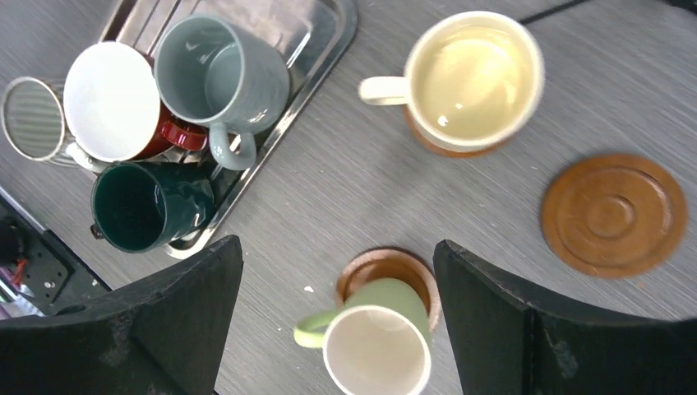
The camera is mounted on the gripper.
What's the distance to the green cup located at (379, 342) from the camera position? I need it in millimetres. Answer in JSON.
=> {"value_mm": 299}
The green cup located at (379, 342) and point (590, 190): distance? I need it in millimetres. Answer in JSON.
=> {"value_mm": 228}
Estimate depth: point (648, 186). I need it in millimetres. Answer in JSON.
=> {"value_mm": 298}
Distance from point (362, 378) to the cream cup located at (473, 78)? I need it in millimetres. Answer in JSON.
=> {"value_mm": 249}
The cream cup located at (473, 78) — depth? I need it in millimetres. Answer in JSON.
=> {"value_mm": 267}
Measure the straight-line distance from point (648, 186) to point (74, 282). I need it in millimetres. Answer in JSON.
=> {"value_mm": 661}
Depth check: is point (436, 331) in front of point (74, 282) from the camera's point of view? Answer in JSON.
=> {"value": true}
